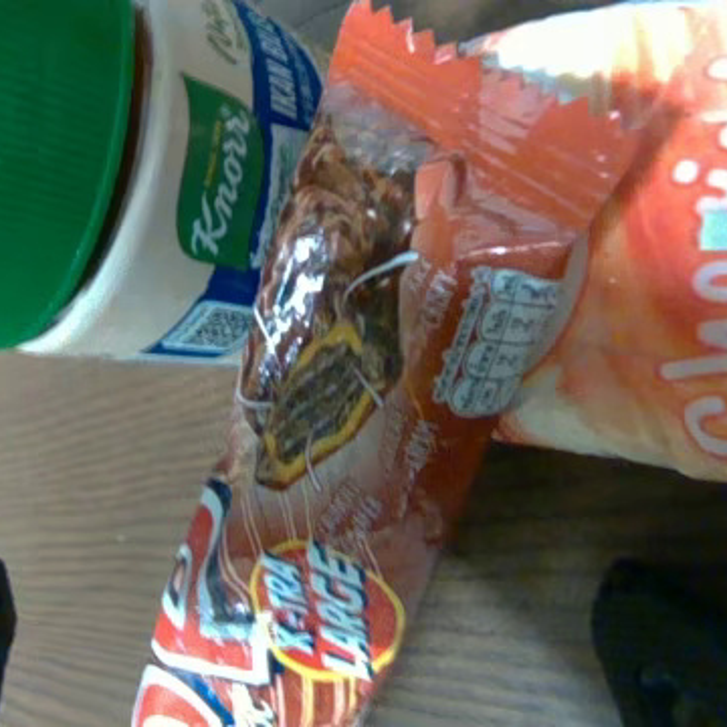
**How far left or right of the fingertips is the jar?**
Something like 2.8 cm left.

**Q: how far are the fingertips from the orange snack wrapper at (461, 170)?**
approx 6.2 cm

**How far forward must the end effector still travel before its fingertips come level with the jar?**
0.9 cm from the fingertips.

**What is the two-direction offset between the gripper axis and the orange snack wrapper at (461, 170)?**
It's 1.9 cm right and 5.9 cm up.

